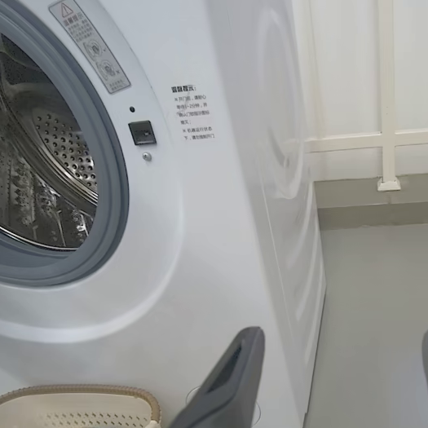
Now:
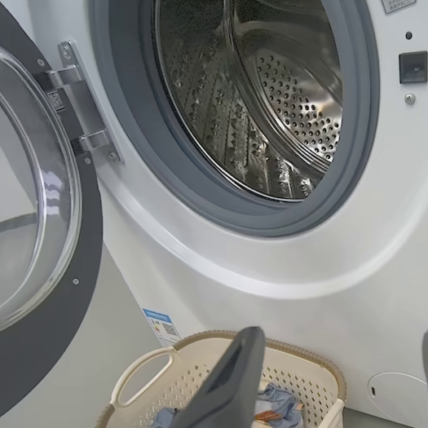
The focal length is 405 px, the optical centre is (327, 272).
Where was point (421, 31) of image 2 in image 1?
[140, 106]
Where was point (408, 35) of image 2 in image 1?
[131, 109]
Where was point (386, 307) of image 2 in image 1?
[176, 329]
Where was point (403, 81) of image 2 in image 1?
[137, 143]
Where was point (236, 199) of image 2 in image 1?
[19, 254]
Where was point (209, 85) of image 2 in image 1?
out of view
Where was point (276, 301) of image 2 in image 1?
[77, 345]
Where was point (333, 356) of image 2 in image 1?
[144, 386]
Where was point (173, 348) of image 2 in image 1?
out of view
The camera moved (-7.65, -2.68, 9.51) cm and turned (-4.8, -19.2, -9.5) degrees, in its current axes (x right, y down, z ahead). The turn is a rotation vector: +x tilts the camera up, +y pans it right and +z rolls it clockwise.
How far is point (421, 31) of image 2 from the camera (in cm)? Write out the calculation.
Same point in image 1: (140, 106)
Lens distortion: too large to triangulate
Estimated depth ~ 27.3 cm
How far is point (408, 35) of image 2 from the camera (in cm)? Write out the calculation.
Same point in image 1: (131, 109)
Lens distortion: small
Without the rotation = (131, 109) rotated by (4.8, 19.2, 9.5) degrees = (305, 66)
Disparity in x = 305 - 408 = -103 px
Pixels from centre = 305 - 327 = -22 px
Depth = (focal length * move right - pixels from centre * move ahead) / disparity = (405 * (-7.65) - (-22) * 9.51) / (-103) = (-3098.25 - (-209.22)) / (-103) = -2889.03 / (-103) = 28.0 cm
